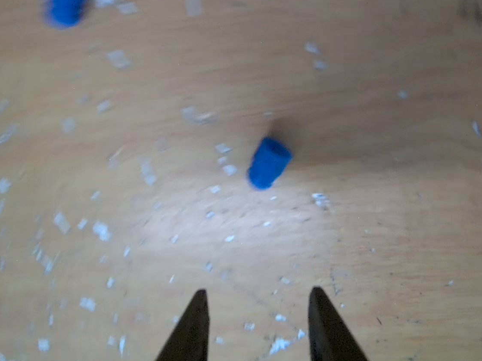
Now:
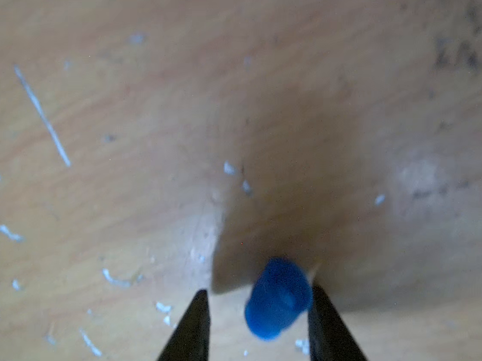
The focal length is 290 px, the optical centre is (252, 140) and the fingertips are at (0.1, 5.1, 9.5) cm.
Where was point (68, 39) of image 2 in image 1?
out of view
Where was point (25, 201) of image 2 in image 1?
[144, 35]
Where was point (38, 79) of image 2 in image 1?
out of view
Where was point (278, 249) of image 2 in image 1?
[324, 117]
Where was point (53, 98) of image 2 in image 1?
out of view
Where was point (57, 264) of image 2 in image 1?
[147, 95]
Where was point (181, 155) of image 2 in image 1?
[282, 31]
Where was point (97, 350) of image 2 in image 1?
[151, 178]
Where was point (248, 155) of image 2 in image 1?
[329, 42]
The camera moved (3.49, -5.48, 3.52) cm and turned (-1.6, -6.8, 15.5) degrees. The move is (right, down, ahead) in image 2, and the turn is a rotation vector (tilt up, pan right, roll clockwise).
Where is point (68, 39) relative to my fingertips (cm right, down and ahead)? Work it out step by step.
In image 1: out of view, so can't triangulate
Estimated depth ≈ 8.0 cm
Right of the camera ≈ -5.1 cm
Down from the camera ≈ -2.6 cm
From the fingertips = (right, down, depth) - fingertips = (-5.1, -2.6, 8.0) - (0.1, 5.1, 9.5) = (-5.2, -7.7, -1.5) cm
Between the fingers? no
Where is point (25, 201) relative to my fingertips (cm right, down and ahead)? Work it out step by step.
In image 1: (144, 35)
Lens distortion: small, but non-square pixels can throw off triangulation
Estimated depth ≈ 10.0 cm
Right of the camera = (x - centre x) * depth / focal length = (25 - 252) * 10.0 / 290 = -7.8 cm
Down from the camera = (y - centre y) * depth / focal length = (201 - 140) * 10.0 / 290 = 2.1 cm
From the fingertips = (right, down, depth) - fingertips = (-7.8, 2.1, 10.0) - (0.1, 5.1, 9.5) = (-7.9, -3.0, 0.5) cm
Between the fingers? no
